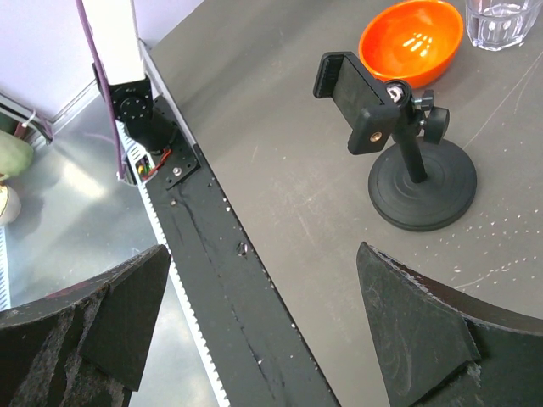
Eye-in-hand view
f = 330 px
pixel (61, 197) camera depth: 66.1cm.
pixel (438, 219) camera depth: 34.7cm.
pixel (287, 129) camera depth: 48.3cm.
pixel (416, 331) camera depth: 9.1cm.
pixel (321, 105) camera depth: 47.1cm.
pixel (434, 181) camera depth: 35.7cm.
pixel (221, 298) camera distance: 43.5cm.
